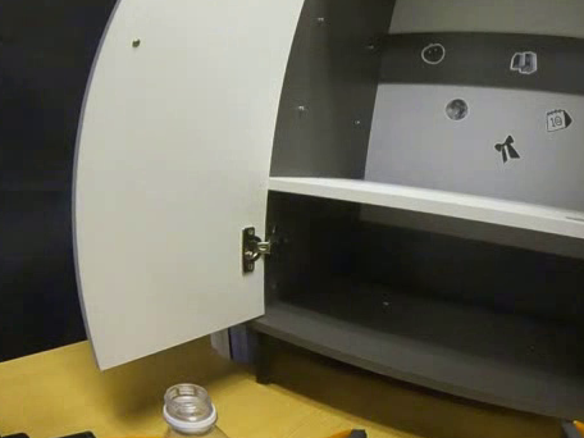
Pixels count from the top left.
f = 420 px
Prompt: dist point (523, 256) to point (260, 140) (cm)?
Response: It comes to 42.4 centimetres.

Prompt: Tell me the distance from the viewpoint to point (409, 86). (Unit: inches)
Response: About 25.1 inches from the camera.

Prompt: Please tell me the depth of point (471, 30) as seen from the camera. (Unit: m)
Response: I'd estimate 0.564 metres.

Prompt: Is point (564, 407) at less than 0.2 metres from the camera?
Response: no

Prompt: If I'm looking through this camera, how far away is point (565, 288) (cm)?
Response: It's roughly 50.0 centimetres from the lens.

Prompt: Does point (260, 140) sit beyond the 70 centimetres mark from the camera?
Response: no

